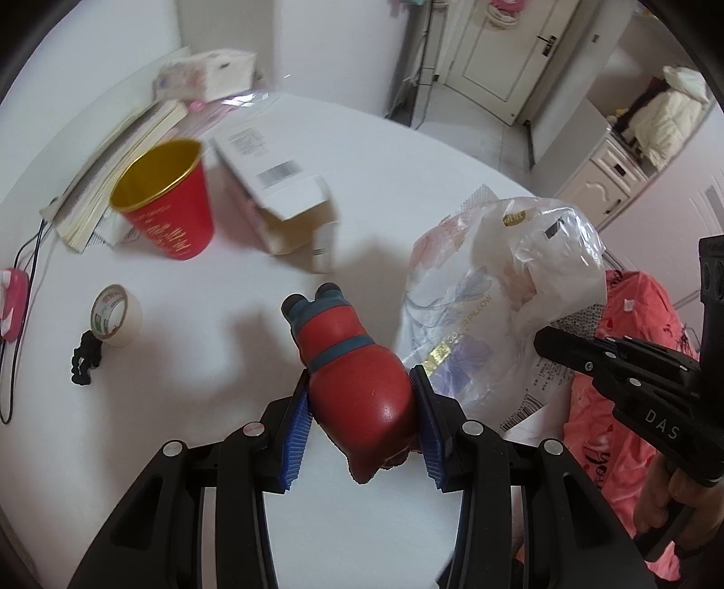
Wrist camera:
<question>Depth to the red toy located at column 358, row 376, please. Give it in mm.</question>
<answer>Looks like 96 millimetres.</answer>
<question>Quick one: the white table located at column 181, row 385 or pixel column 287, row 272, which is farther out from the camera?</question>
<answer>Looks like pixel column 287, row 272.</answer>
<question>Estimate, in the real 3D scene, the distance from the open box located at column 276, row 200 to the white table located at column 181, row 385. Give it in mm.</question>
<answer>~139 millimetres</answer>
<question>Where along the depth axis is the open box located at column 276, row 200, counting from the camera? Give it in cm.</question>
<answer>Looks like 15.0 centimetres.</answer>
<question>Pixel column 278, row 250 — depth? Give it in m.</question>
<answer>It's 0.195 metres away.</answer>
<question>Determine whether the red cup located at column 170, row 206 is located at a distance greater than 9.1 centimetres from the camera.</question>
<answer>Yes.</answer>
